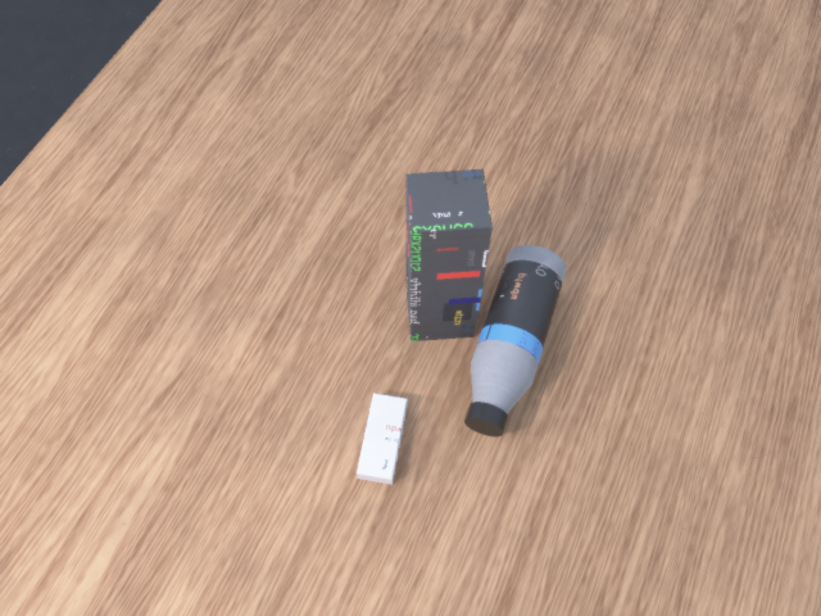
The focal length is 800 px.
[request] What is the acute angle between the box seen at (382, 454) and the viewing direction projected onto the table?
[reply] 10°.
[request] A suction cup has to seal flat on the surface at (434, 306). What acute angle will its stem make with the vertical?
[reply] 90°.
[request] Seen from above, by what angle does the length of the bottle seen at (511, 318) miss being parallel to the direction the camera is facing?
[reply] 19°.
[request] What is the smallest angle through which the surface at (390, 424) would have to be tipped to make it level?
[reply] 0°.
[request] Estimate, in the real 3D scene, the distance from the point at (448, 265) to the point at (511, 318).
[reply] 8.4 centimeters.
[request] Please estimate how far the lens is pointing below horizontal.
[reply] 62°.
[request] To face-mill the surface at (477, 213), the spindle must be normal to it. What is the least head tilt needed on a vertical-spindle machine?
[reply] 0°.
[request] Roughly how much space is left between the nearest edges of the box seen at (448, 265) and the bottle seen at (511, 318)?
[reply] 0.6 centimeters.
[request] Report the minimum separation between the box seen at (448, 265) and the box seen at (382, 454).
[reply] 5.4 centimeters.
